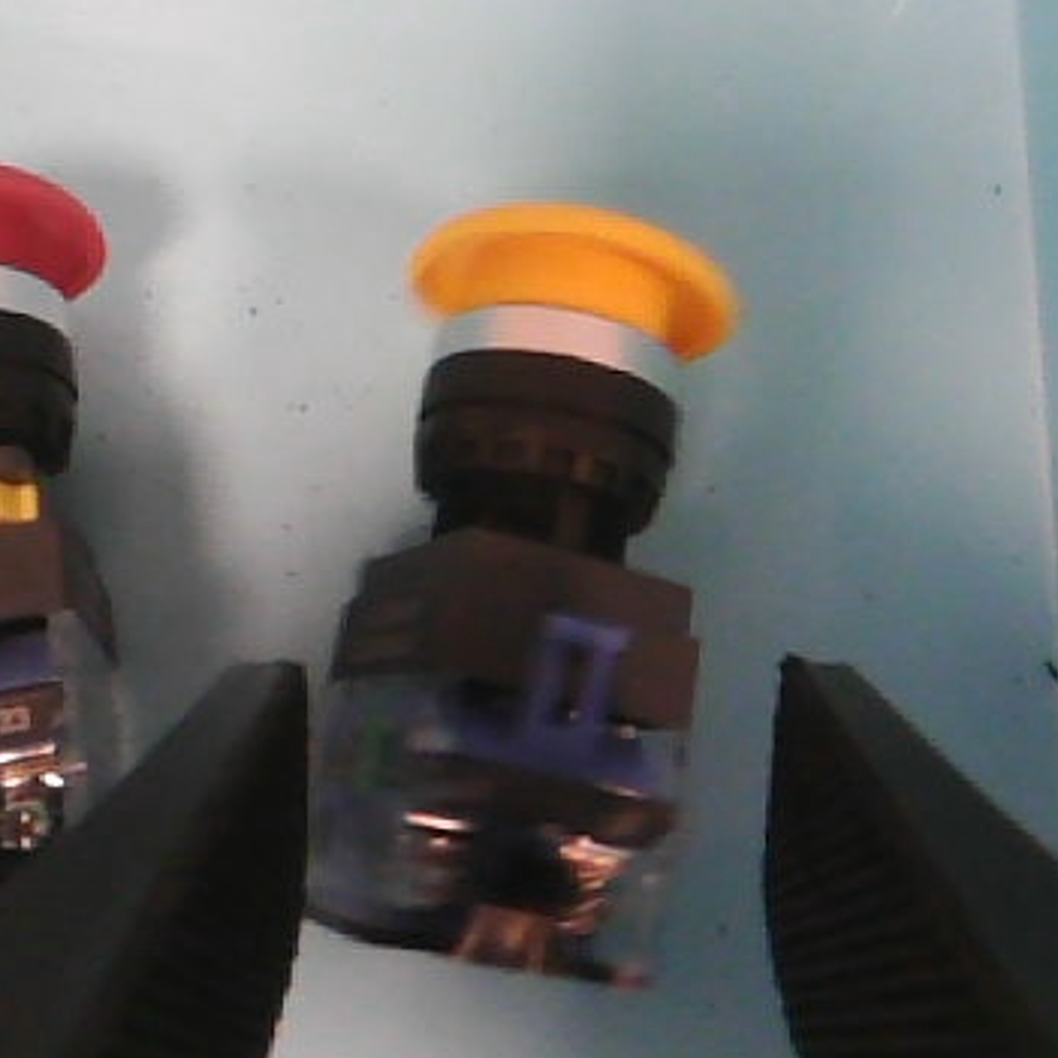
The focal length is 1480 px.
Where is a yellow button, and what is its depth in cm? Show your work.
Pixel: (568, 254)
Endpoints: (424, 243), (735, 299)
Apparent span = √((735 − 424)² + (299 − 243)²) = 316 px
Real span ≈ 3.8 cm
Depth = focal length × real span ÷ apparent span = 1480 × 3.8 ÷ 316 = 17.8 cm
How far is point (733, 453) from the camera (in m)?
0.209
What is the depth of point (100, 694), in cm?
16.5
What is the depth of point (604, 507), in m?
0.163
